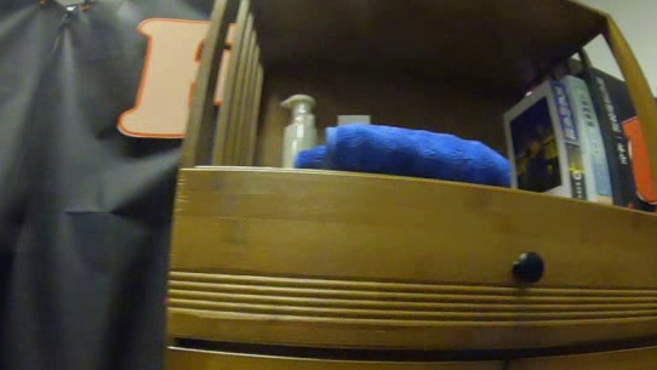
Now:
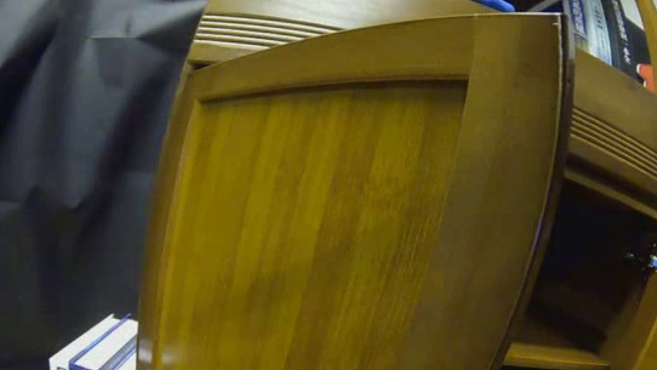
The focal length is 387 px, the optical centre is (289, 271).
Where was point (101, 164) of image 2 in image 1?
[104, 350]
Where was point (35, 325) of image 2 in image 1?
out of view
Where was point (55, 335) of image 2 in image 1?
out of view
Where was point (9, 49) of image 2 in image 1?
out of view
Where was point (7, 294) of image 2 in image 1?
out of view
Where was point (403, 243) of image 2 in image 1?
out of view
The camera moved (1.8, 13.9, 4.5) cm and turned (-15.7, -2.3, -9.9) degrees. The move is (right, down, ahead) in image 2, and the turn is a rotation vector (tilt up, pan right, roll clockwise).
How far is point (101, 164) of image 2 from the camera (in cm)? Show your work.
In image 1: (104, 350)
Lens distortion: too large to triangulate
Depth by eye ≈ 58.8 cm
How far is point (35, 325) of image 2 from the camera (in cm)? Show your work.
In image 1: out of view, so can't triangulate
Depth by eye ≈ 61.5 cm
